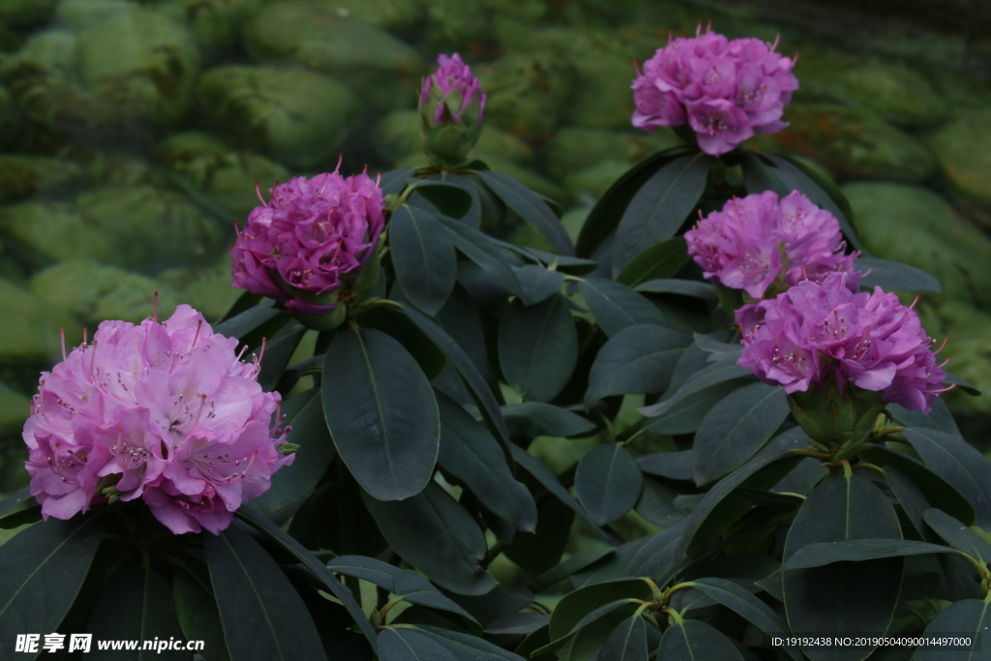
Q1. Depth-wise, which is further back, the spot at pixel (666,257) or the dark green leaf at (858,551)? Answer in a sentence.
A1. For the spot at pixel (666,257) versus the dark green leaf at (858,551), the deeper object is the spot at pixel (666,257).

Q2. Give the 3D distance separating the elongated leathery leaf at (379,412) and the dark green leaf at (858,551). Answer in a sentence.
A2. The direct distance between the elongated leathery leaf at (379,412) and the dark green leaf at (858,551) works out to 31.2 cm.

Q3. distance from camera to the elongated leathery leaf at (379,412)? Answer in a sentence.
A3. The depth of the elongated leathery leaf at (379,412) is 95.7 cm.

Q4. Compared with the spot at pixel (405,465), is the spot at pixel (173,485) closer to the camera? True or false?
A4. True.

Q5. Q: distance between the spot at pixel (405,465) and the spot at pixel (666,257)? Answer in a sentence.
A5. The estimated distance from the spot at pixel (666,257) to the spot at pixel (405,465) is 42.2 cm.

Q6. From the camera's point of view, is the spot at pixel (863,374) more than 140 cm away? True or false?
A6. False.

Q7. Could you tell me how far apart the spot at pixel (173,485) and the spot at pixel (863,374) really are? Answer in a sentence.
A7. distance from the spot at pixel (173,485) to the spot at pixel (863,374) is roughly 41.0 cm

